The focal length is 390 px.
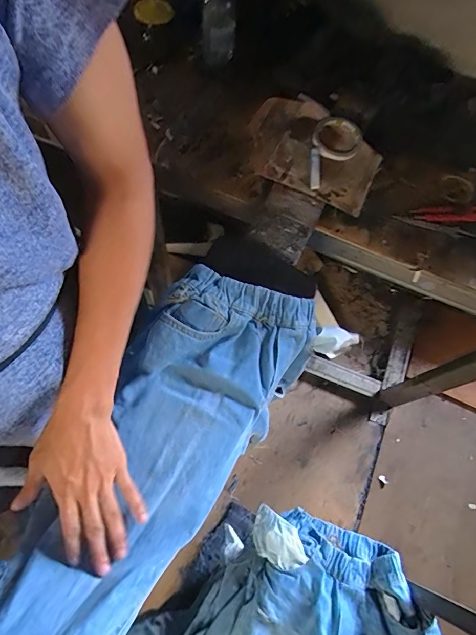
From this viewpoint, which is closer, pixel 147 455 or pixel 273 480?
pixel 147 455

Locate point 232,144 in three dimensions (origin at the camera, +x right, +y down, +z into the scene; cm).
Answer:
(-1.1, -32.8, 73.7)

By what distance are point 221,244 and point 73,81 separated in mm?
1178

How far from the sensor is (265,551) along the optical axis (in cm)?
82.1

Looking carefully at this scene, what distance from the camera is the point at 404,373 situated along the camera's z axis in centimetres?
141.2

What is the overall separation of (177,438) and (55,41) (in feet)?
1.39

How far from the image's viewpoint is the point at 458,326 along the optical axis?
1.36 metres

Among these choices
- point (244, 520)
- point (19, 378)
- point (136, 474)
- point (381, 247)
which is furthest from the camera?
point (244, 520)

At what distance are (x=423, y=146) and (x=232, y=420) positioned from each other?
62.3cm

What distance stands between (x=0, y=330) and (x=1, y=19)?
0.23 m

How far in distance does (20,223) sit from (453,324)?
4.693 ft

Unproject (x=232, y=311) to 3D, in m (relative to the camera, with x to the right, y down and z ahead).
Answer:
(-0.008, -0.009, 0.542)

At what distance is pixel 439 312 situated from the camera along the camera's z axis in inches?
55.07

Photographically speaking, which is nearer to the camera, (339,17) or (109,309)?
(109,309)

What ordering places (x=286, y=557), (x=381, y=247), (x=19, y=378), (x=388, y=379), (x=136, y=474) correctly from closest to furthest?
1. (x=19, y=378)
2. (x=136, y=474)
3. (x=381, y=247)
4. (x=286, y=557)
5. (x=388, y=379)

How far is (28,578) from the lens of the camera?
1.390 ft

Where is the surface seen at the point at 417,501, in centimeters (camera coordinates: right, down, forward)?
(62.2, 63.6, 134.1)

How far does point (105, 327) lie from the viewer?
41.9 cm

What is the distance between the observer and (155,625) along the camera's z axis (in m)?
1.15

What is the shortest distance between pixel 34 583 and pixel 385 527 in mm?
1231

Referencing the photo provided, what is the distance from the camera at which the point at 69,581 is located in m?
0.43

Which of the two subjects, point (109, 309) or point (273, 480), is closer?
point (109, 309)

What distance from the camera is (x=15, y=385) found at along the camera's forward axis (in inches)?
15.33
